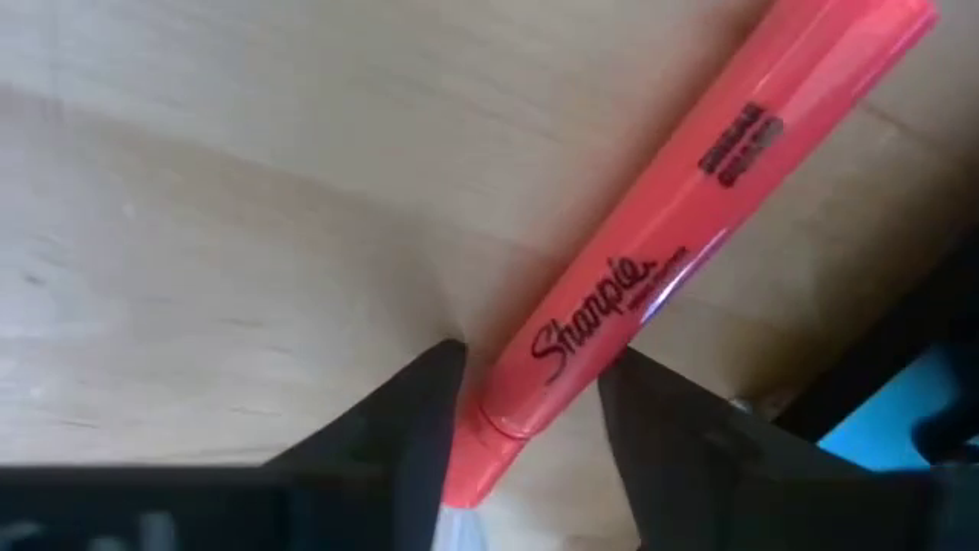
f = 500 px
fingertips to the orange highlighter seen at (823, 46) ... 2.9 inches
